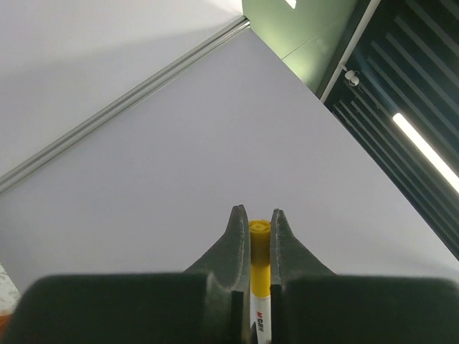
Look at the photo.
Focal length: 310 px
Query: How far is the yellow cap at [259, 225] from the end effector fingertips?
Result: The distance separating the yellow cap at [259, 225] from the fingertips is 3.2 cm.
